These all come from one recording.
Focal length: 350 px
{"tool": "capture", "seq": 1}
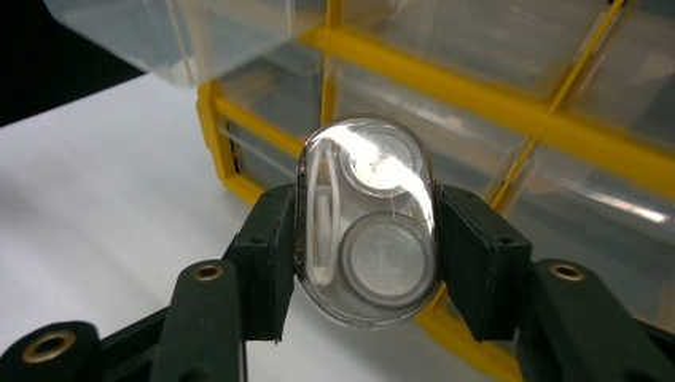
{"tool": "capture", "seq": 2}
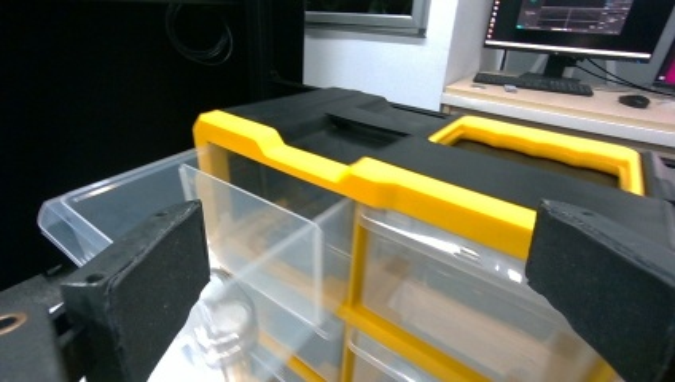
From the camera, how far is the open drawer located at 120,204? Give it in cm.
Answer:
19.4
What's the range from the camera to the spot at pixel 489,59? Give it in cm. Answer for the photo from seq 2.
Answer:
161.8
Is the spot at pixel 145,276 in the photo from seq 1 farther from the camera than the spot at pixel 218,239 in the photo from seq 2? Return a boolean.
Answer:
True
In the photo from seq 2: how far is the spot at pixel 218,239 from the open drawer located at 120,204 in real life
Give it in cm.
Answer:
6.2
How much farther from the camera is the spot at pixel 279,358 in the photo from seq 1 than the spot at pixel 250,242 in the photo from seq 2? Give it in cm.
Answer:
5.9
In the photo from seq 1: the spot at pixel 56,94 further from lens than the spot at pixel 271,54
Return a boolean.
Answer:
True
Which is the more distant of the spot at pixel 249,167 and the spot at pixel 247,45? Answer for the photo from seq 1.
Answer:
spot at pixel 249,167
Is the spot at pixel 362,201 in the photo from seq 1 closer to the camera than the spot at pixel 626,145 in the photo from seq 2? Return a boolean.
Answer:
True
